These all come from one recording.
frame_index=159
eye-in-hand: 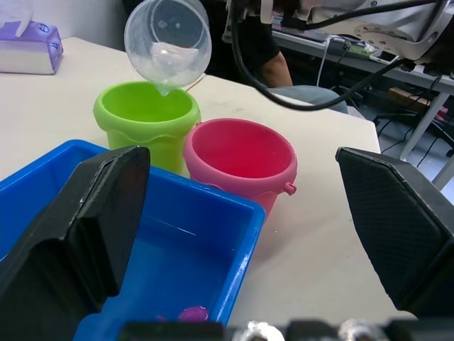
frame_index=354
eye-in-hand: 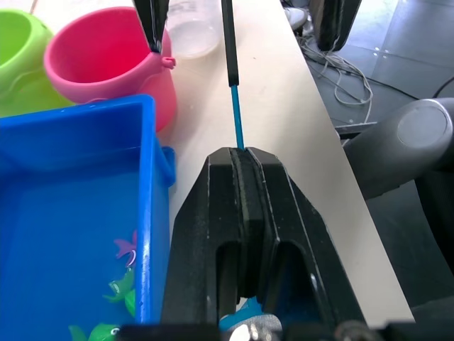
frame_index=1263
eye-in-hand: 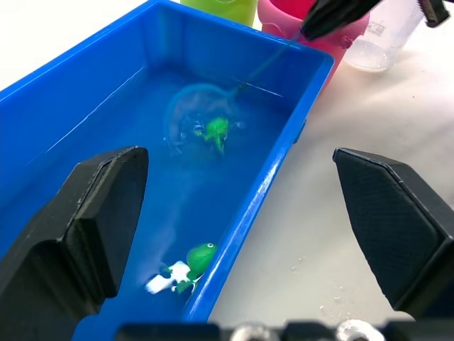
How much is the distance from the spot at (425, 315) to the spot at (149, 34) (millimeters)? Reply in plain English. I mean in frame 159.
The vector from the spot at (425, 315) to the spot at (149, 34) has a length of 317 millimetres.
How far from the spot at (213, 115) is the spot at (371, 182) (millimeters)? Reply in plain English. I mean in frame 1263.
Taking depth into account, the spot at (371, 182) and the spot at (213, 115) are 204 millimetres apart.
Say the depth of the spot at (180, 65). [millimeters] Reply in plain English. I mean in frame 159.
The spot at (180, 65) appears at a camera distance of 298 millimetres.
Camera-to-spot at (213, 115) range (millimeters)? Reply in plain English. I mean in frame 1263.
The z-distance from the camera to the spot at (213, 115) is 267 millimetres.
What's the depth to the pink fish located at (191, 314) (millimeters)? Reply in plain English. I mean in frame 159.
The depth at the pink fish located at (191, 314) is 204 millimetres.
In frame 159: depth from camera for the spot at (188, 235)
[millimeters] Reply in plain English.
The depth at the spot at (188, 235) is 257 millimetres.
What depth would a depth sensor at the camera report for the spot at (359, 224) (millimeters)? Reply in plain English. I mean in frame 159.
The range from the camera to the spot at (359, 224) is 86 millimetres.
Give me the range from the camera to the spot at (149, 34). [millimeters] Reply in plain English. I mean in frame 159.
In camera coordinates, the spot at (149, 34) has a depth of 294 millimetres.
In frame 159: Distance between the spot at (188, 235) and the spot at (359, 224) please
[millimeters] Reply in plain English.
The 3D distance between the spot at (188, 235) and the spot at (359, 224) comes to 192 millimetres.
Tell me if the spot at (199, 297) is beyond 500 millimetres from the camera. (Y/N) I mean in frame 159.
N
